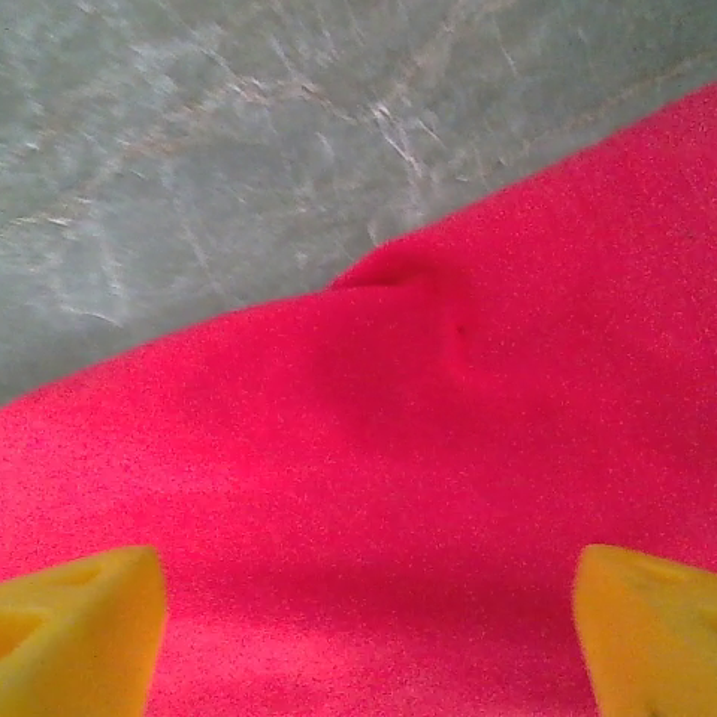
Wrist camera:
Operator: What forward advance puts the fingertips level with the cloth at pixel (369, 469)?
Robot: approx. 1.2 inches
